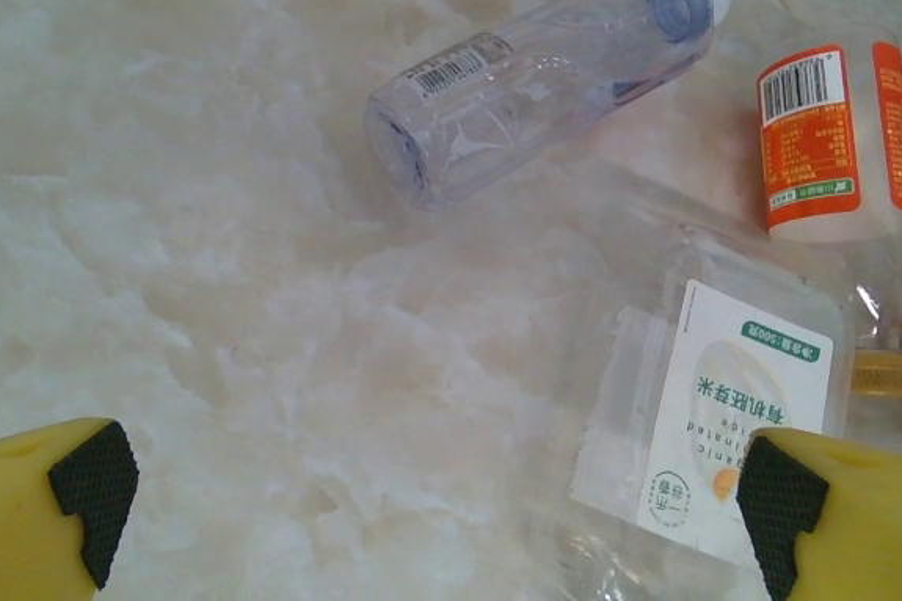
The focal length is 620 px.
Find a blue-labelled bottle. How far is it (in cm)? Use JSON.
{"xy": [469, 113], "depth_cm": 22.6}
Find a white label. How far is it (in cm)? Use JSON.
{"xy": [483, 50], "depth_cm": 23.4}
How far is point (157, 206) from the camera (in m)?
0.24
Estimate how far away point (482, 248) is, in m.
0.27
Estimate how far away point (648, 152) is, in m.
0.30
